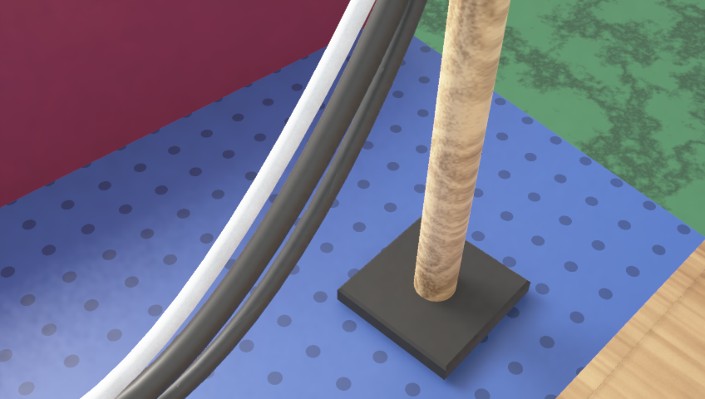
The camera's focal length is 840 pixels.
1. Tell me the depth offset from point (352, 163) to point (128, 227). Use m. Tell me briefly.
Subtracting the depth of point (352, 163) from that of point (128, 227) gives 0.244 m.
2. Does point (270, 120) appear deeper in the image than point (248, 350)? Yes or no?
yes
3. which one closer to camera, point (89, 304) or point (260, 179)? Tell me briefly.
Of point (89, 304) and point (260, 179), the one in front from the camera's view is point (260, 179).
4. For this image, is point (640, 326) less than 0.14 m away from the camera? Yes or no?
no
5. Give an estimate of the distance between point (248, 350) and point (640, 326). Use m. Tell me briefly.
As the crow flies, point (248, 350) to point (640, 326) is 0.302 m.
6. Straight-line distance, point (260, 179) to point (89, 304)? Use m. Tell me briefly.
The distance from point (260, 179) to point (89, 304) is 0.292 m.
7. What distance is there between point (270, 120) and point (128, 227)? Use m. Tell me briefly.
Between point (270, 120) and point (128, 227), the distance is 0.158 m.
